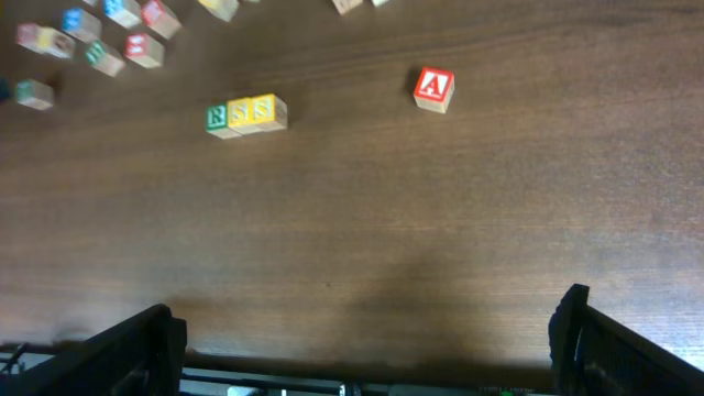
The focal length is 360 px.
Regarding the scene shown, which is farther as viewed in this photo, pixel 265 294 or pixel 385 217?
pixel 265 294

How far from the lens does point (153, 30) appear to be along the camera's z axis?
50.7 centimetres

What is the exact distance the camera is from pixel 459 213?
349 mm

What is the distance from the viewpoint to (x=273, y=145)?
42.3cm

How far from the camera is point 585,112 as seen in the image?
1.067ft

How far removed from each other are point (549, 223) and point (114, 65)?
596 mm

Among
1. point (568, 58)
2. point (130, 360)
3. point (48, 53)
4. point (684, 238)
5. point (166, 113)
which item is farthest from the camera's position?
point (48, 53)

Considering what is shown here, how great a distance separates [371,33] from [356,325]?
1.044 feet

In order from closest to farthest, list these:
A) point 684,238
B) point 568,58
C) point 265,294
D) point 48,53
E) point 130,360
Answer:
point 130,360 → point 684,238 → point 568,58 → point 265,294 → point 48,53

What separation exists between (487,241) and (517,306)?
0.063 m

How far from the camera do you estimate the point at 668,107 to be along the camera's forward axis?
306mm

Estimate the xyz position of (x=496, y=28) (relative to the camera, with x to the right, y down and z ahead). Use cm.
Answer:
(15.0, -17.1, 35.9)

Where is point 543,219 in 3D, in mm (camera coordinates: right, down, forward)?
(179, 21, 325)

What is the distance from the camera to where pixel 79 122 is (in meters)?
0.530

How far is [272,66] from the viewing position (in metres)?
0.437

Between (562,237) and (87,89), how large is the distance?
65.6cm

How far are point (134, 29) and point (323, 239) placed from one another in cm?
43.1

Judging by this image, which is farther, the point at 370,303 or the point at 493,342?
the point at 370,303

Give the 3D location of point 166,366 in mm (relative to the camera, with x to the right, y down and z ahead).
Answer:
(-45, 42, 86)

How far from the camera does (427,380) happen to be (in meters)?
0.329

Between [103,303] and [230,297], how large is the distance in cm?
19.9

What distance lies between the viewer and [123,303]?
1.515 ft
